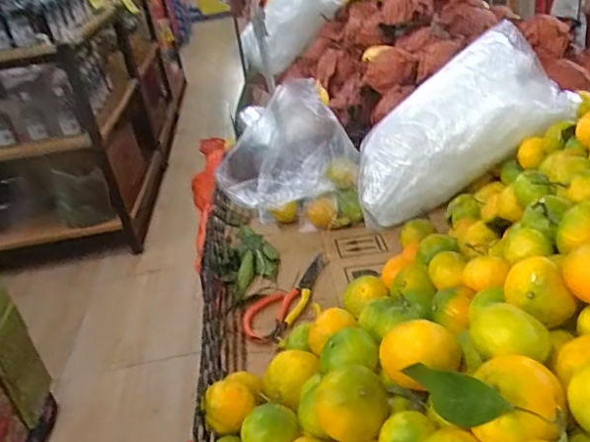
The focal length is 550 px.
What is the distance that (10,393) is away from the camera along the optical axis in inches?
65.15

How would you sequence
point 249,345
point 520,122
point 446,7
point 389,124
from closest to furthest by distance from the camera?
point 249,345 → point 520,122 → point 389,124 → point 446,7

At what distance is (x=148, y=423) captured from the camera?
180.1 centimetres

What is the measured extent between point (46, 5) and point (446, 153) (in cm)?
224.3

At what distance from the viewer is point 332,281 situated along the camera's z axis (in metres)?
0.80

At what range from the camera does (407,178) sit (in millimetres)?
891

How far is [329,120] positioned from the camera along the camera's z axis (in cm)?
87.8

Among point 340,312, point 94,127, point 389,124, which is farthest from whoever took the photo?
point 94,127

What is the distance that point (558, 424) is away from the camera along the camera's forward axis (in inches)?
12.09

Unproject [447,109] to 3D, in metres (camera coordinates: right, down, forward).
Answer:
(0.240, -0.176, 0.850)

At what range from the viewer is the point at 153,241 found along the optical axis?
9.454 ft

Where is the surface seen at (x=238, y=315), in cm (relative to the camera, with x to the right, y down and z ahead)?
(-7.6, 12.8, 75.1)

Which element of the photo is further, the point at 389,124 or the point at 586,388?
the point at 389,124

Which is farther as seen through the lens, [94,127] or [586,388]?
[94,127]

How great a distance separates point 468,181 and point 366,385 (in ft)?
1.82

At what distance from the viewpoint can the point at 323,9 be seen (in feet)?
6.16

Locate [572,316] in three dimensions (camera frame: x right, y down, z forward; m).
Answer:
(0.221, 0.076, 0.424)

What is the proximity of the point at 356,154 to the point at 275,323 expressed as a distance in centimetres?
34.3

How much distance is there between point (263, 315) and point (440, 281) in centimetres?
26.2

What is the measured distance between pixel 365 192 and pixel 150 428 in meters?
1.27

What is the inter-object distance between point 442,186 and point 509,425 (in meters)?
0.58

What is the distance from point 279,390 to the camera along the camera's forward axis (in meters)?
0.56
